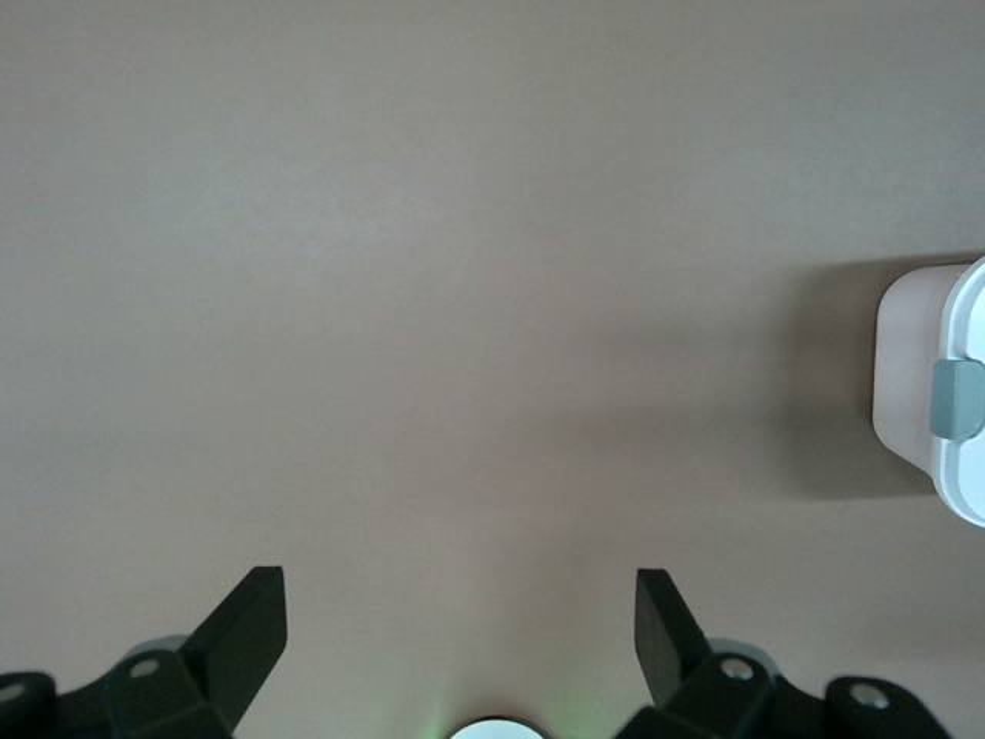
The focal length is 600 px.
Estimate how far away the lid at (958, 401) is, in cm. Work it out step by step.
Actual span ~ 19.5 cm
Edges: (958, 282), (958, 513)
Apparent span = 513 - 282 = 231 px
Depth = focal length * actual span / apparent span = 600 * 19.5 / 231 = 50.6 cm
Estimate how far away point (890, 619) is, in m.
0.679
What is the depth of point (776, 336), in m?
0.619
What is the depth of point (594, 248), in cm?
60.5
